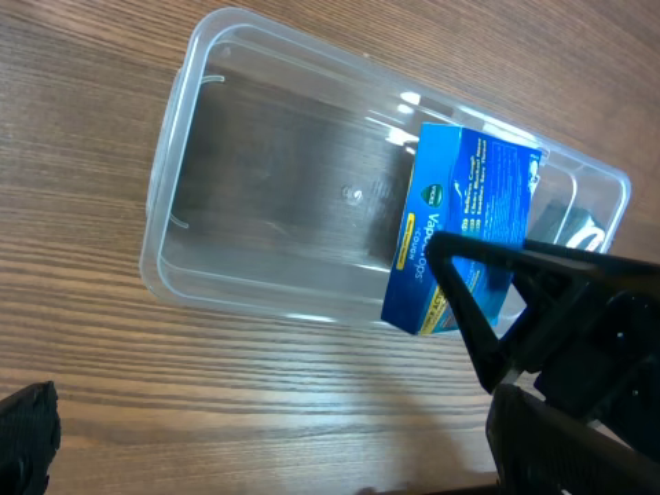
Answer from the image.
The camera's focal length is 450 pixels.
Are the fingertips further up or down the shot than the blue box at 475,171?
down
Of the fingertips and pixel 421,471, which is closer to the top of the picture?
the fingertips
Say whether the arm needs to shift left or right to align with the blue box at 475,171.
right
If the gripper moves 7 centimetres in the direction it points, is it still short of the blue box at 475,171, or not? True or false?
true
